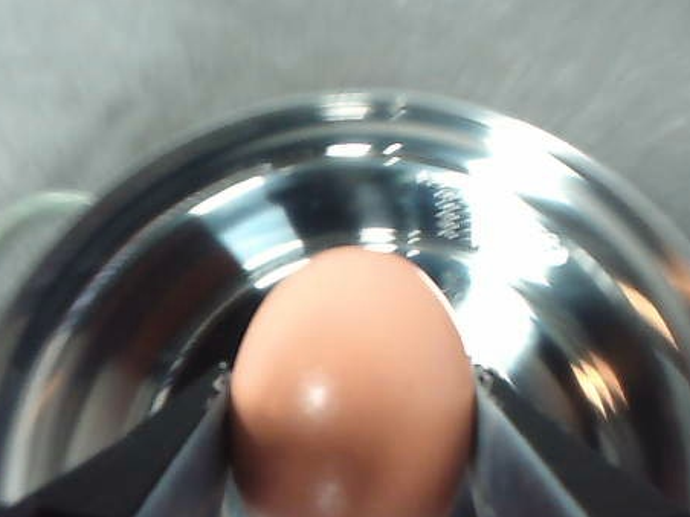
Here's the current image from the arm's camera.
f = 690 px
Give the 3D distance separating the surface at (687, 429) and the surface at (350, 511). Measure in centimetres. Roughly is fine.
14 centimetres
Give the 3D distance separating the surface at (72, 464) and the egg at (351, 397). Measure in centimetres. Roughly is fine.
17 centimetres
Give the 3D distance separating the surface at (17, 328) and the surface at (309, 86). Measure in centimetres. Roughly is fine.
24 centimetres
Give the 3D distance separating the surface at (51, 350) and the surface at (460, 86). Measure in centimetres. Roughly is fine.
27 centimetres
Find the distance between the egg at (351, 397) and the camera. Measure in centimetres. Roughly is fine.
10 centimetres
